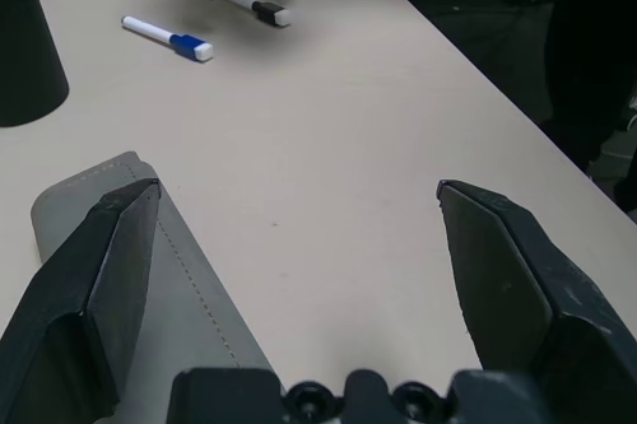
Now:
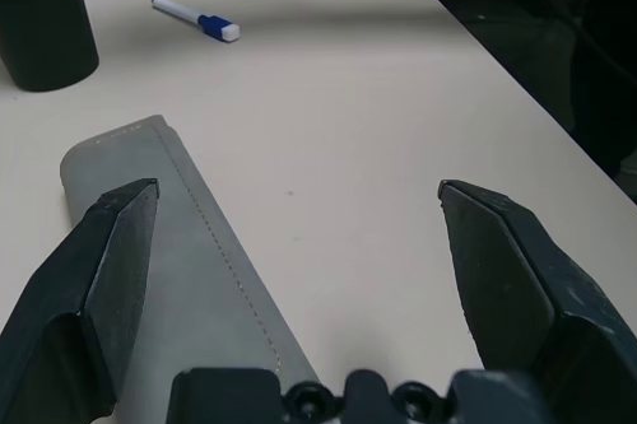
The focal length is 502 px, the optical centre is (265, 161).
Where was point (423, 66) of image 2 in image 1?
[401, 78]
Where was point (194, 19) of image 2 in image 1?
[166, 39]
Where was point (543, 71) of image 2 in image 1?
[518, 60]
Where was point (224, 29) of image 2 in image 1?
[197, 49]
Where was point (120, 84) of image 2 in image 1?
[92, 114]
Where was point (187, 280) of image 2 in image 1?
[170, 336]
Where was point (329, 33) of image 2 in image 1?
[304, 47]
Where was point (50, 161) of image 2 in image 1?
[19, 204]
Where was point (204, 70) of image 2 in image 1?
[178, 94]
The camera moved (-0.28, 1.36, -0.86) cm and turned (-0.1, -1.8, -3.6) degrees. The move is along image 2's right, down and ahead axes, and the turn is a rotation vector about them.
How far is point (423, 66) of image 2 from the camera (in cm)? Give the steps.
Match in image 1: (401, 78)
Lens distortion: small
Without the rotation = (401, 78) rotated by (0.1, 1.8, 3.6) degrees = (423, 86)
Shift in y = 86 - 66 = 20 px
Pixels from centre = 86 - 161 = -75 px
Depth = (focal length × move down - pixels from centre × move ahead) / shift = (502 × 1.36 - (-75) × (-0.86)) / 20 = (682.72 - 64.5) / 20 = 618.22 / 20 = 30.9 cm
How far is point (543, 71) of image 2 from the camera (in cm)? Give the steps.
Match in image 1: (518, 60)
Lens distortion: small
Without the rotation = (518, 60) rotated by (0.1, 1.8, 3.6) degrees = (544, 74)
Shift in y = 74 - 71 = 3 px, too small to triangulate
Depth by eye ≈ 196.3 cm
